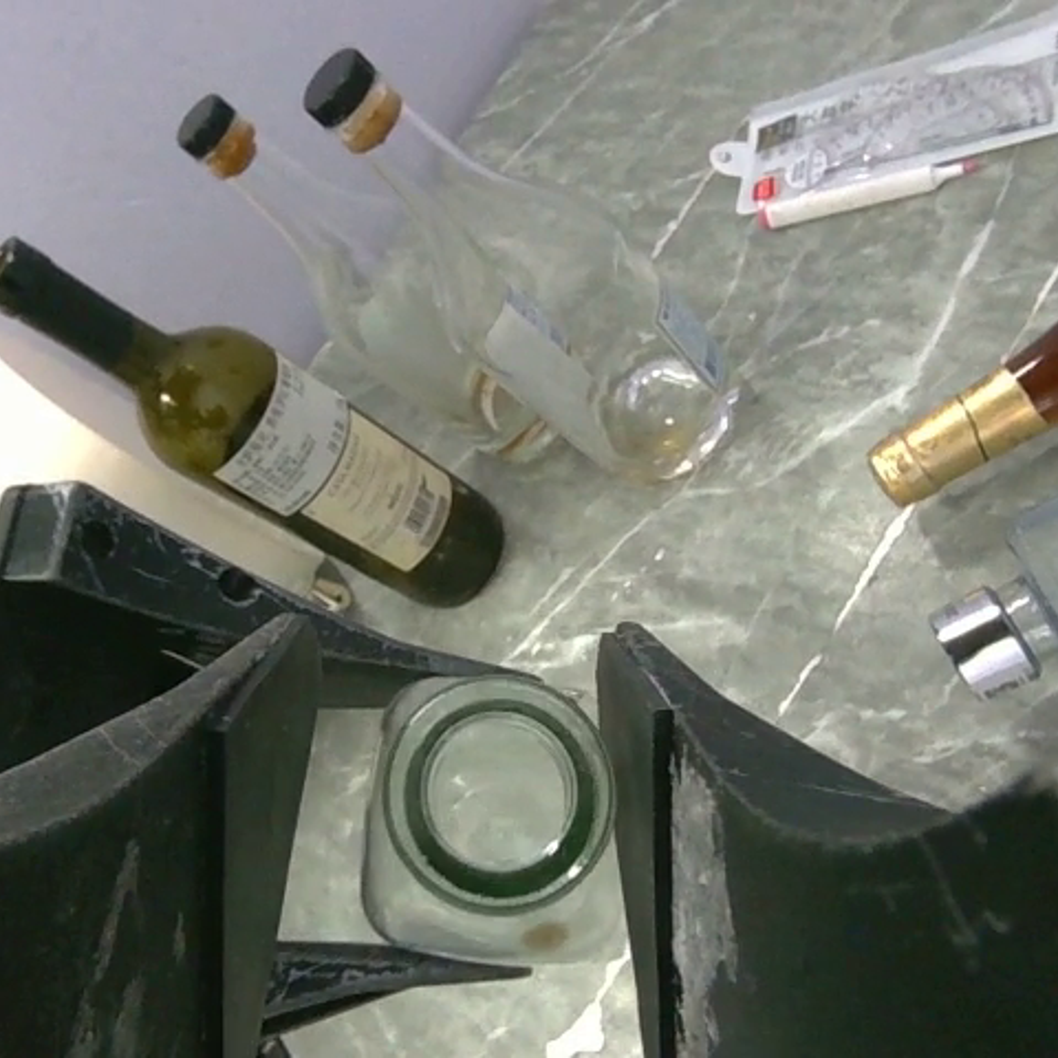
### If one sentence says the black cap at (342, 82) is not left of centre and another says the black cap at (342, 82) is not right of centre, which sentence is wrong, the second or the first?
the first

### Suppose the silver cap at (973, 627) gets towed away from the black cap at (342, 82). Which side of the silver cap at (973, 627) is at the front, left or right?
right

### For someone facing the lens head-on, which arm, left or right, would have to reach across their body to touch the silver cap at (973, 627)?
right

